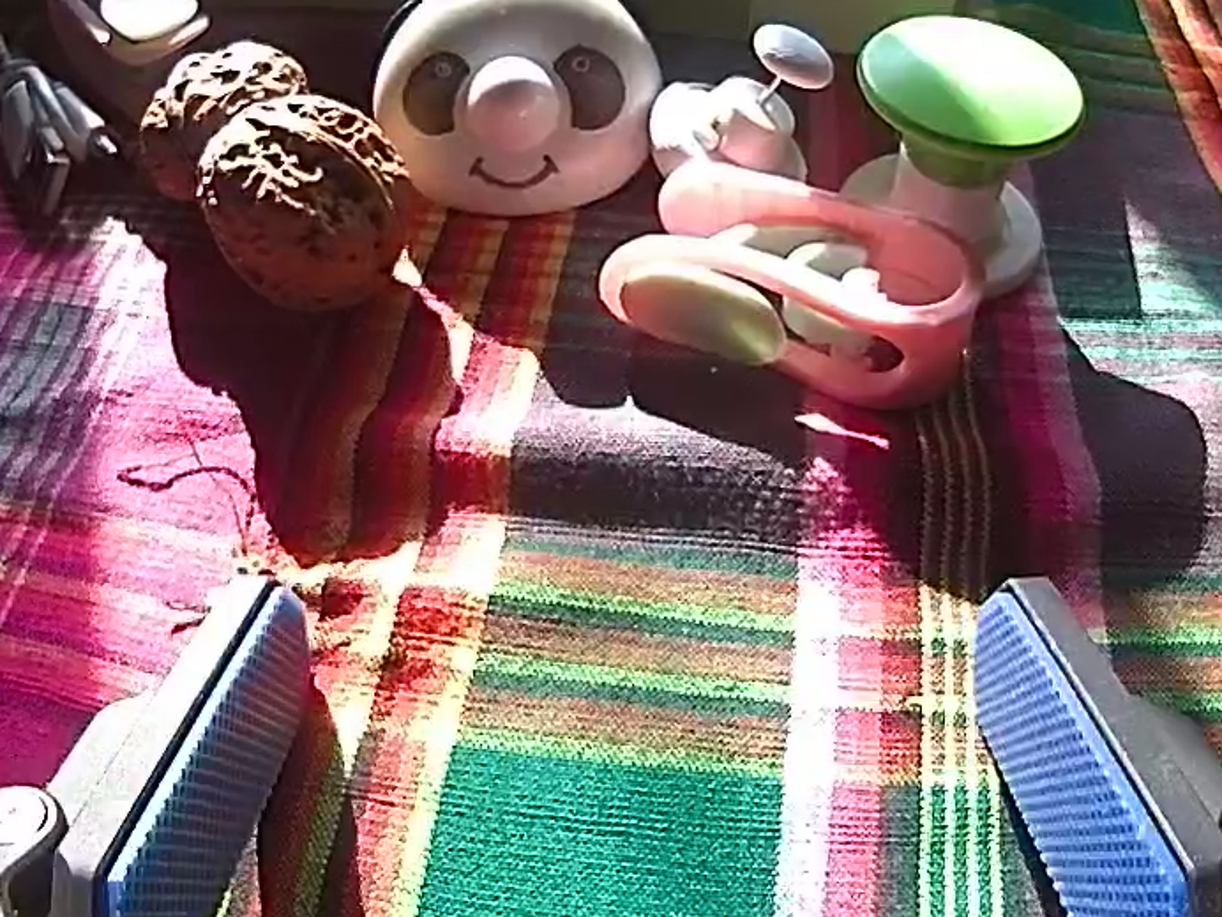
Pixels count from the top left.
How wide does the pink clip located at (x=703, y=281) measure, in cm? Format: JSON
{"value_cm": 2.6}

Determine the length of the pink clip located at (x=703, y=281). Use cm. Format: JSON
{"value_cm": 4.3}

